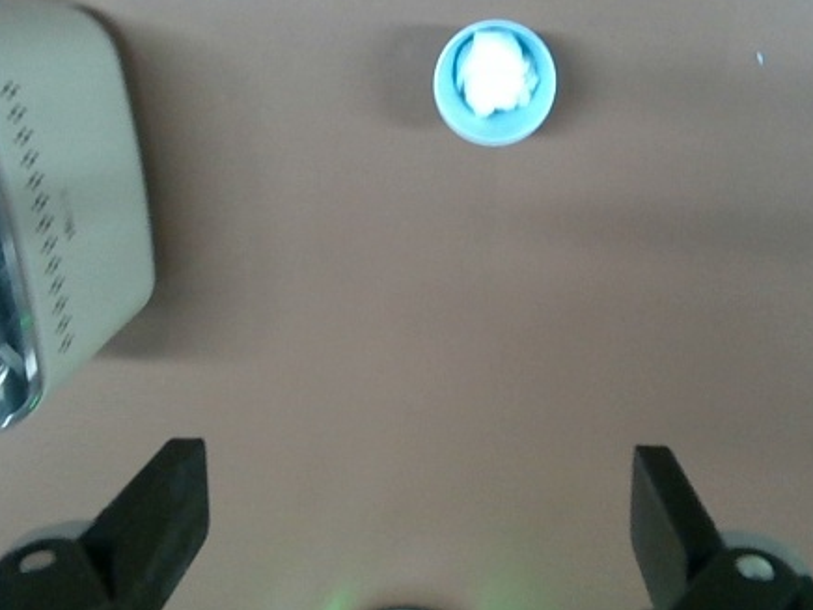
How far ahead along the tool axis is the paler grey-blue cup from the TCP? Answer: 34.8cm
